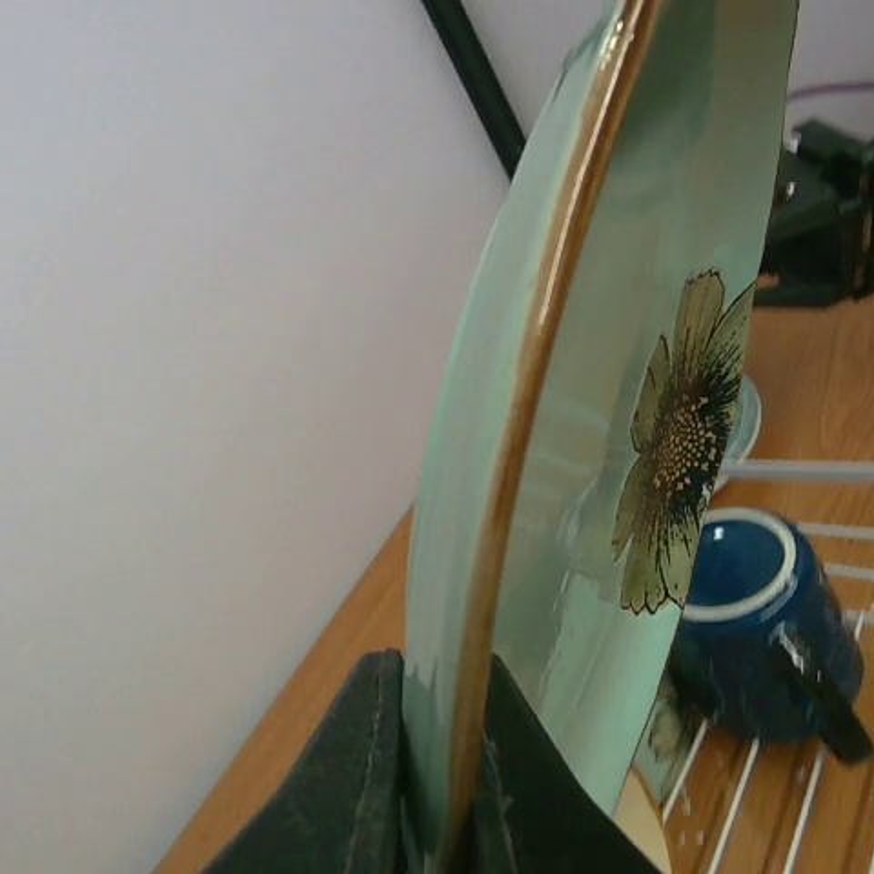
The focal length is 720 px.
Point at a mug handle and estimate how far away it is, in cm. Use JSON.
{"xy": [842, 729], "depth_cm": 30.7}
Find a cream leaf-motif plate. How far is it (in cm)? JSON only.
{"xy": [581, 426], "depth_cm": 15.6}
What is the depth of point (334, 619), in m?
0.671
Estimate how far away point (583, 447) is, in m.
0.159
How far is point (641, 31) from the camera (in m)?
0.070
